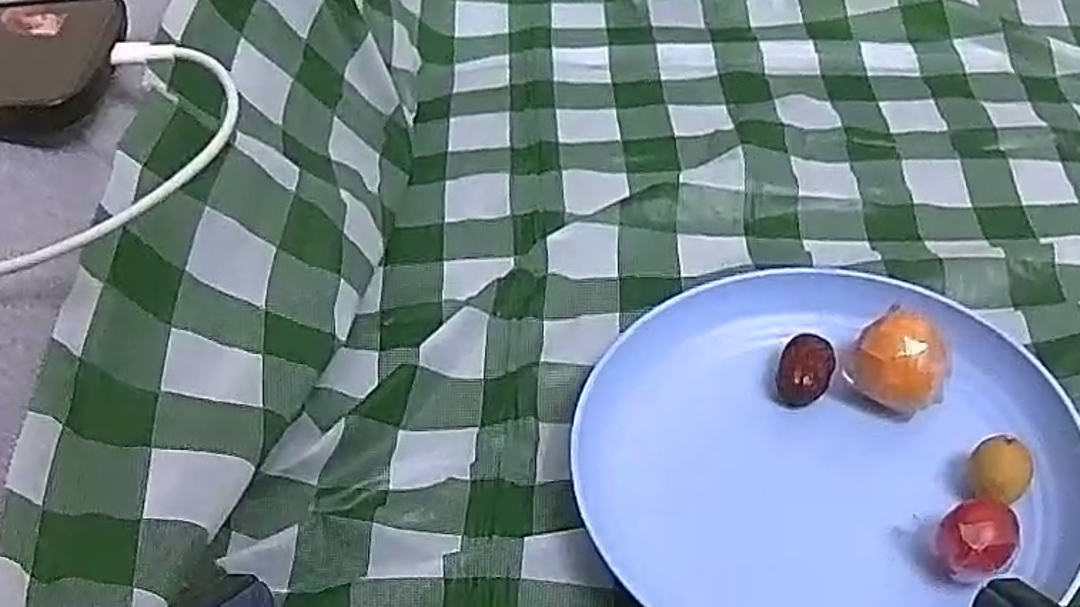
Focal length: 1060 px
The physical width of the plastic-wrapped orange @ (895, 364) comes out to 1.5 inches.
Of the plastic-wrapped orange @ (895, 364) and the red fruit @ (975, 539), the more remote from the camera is the plastic-wrapped orange.
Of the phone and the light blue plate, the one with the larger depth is the light blue plate.
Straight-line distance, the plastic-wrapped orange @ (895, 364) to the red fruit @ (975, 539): 3.3 inches.
